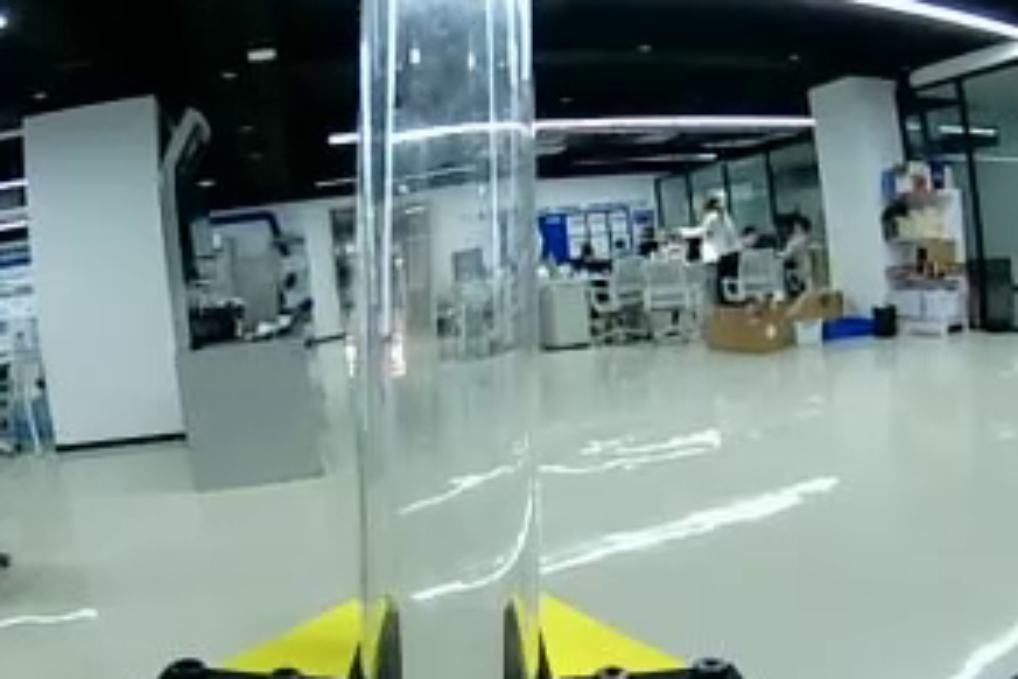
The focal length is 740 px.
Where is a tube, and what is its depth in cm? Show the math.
Location: (453, 551)
Endpoints: (365, 492), (537, 490)
Span in pixels = sqrt((537 - 365)^2 + (492 - 490)^2) = 172 px
Physical span: about 2.0 cm
Distance from the camera = focal length * physical span / span in pixels = 740 * 2.0 / 172 = 8.6 cm
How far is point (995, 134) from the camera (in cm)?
481.6
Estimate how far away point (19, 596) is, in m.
2.29
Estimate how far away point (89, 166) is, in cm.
458.7
